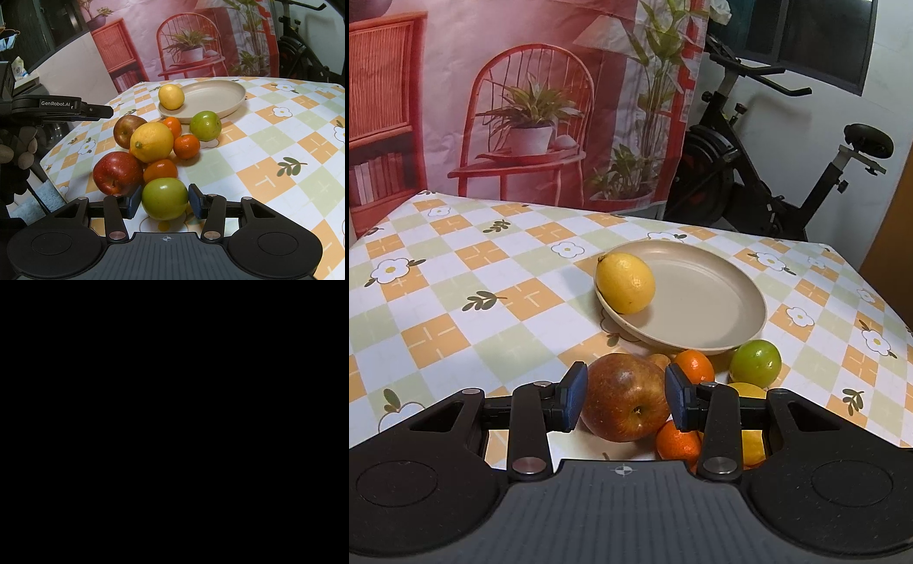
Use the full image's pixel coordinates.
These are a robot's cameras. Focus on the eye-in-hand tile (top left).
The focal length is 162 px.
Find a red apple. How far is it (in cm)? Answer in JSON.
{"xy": [117, 172], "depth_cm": 18.2}
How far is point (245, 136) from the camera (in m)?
0.224
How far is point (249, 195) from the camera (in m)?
0.151
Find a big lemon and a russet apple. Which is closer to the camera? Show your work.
Big lemon: pixel (152, 142), depth: about 18.7 cm
Russet apple: pixel (125, 130), depth: about 25.9 cm
Depths: 18.7 < 25.9
Closer to the camera: big lemon
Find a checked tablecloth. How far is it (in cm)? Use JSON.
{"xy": [269, 150], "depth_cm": 18.5}
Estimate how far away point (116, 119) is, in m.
0.441
